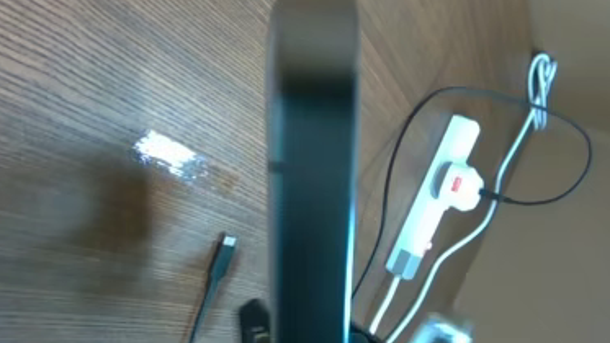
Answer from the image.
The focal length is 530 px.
[request] Say whether point (398, 155) sits closer to the lens than point (187, 51) does.
[reply] No
[request] What's the distance from my viewpoint to point (237, 48) in inches?
[reply] Close to 12.1 inches.
[request] Estimate how far from the lens point (30, 216) is. (in inches)
[reply] Somewhere near 9.4 inches.
